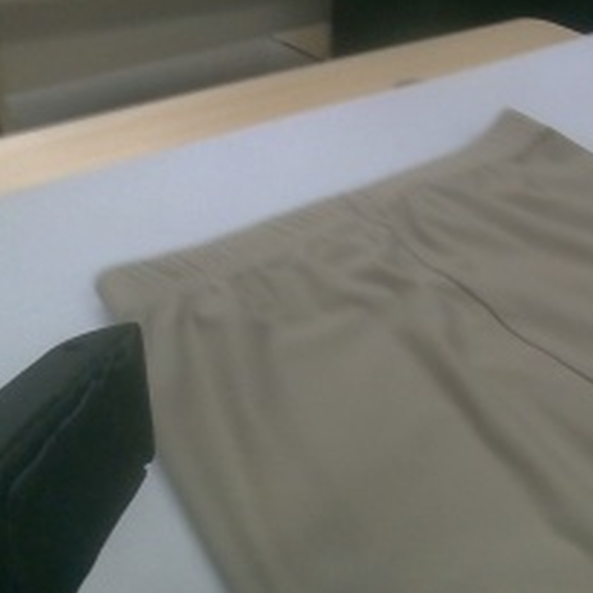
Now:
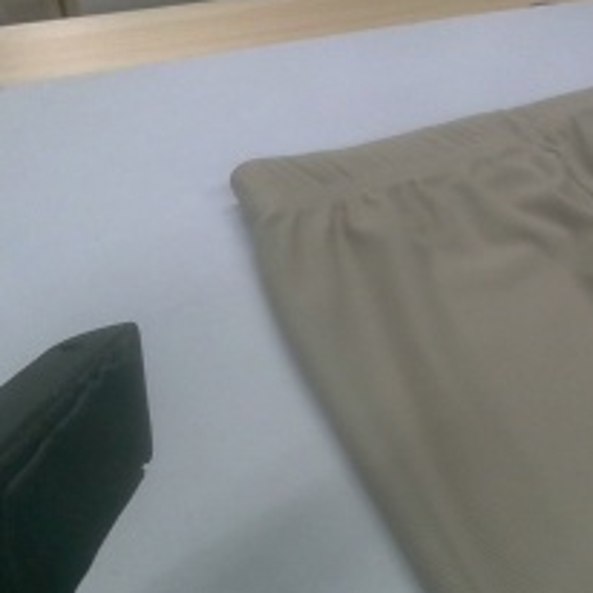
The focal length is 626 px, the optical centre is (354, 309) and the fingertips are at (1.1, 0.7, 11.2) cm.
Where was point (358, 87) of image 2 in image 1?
[218, 186]
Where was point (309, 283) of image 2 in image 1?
[159, 366]
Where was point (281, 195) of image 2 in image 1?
[137, 294]
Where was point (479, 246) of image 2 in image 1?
[313, 314]
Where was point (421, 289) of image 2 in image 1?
[257, 360]
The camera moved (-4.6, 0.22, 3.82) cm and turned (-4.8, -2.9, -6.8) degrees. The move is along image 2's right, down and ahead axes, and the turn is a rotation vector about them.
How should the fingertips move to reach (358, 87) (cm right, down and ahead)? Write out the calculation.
In image 1: (218, 186)
Lens distortion: small
Corrected for the turn = (218, 186) rotated by (4.8, 2.9, 6.8) degrees = (267, 118)
Parallax in x = 267 - 358 = -91 px
Pixels from centre = 267 - 354 = -87 px
Depth = (focal length · move right - pixels from centre · move ahead) / parallax = (626 · (-4.6) - (-87) · 3.82) / (-91) = (-2879.6 - (-332.34)) / (-91) = -2547.26 / (-91) = 28.0 cm
Right of the camera = (x - centre x) · depth / focal length = (358 - 354) · 28.0 / 626 = 0.2 cm
Down from the camera = (y - centre y) · depth / focal length = (87 - 309) · 28.0 / 626 = -9.9 cm
Offset = (right, down, depth) - fingertips = (0.2, -9.9, 28.0) - (1.1, 0.7, 11.2) = (-0.9, -10.6, 16.8) cm
Between the fingers? no
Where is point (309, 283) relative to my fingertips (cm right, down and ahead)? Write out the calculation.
In image 1: (159, 366)
Lens distortion: small
Corrected for the turn = (159, 366) rotated by (4.8, 2.9, 6.8) degrees = (191, 292)
Parallax in x = 191 - 309 = -118 px
Pixels from centre = 191 - 354 = -163 px
Depth = (focal length · move right - pixels from centre · move ahead) / parallax = (626 · (-4.6) - (-163) · 3.82) / (-118) = (-2879.6 - (-622.66)) / (-118) = -2256.94 / (-118) = 19.1 cm
Right of the camera = (x - centre x) · depth / focal length = (309 - 354) · 19.1 / 626 = -1.4 cm
Down from the camera = (y - centre y) · depth / focal length = (283 - 309) · 19.1 / 626 = -0.8 cm
Offset = (right, down, depth) - fingertips = (-1.4, -0.8, 19.1) - (1.1, 0.7, 11.2) = (-2.5, -1.5, 7.9) cm
Between the fingers? no
